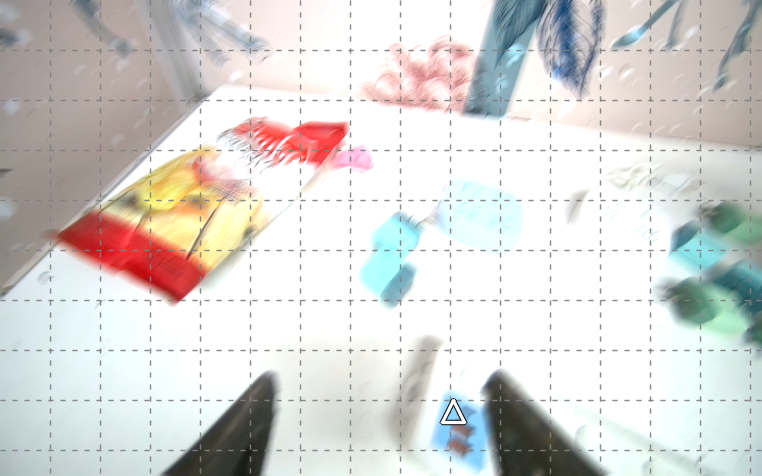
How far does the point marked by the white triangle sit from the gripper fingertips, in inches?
5.1in

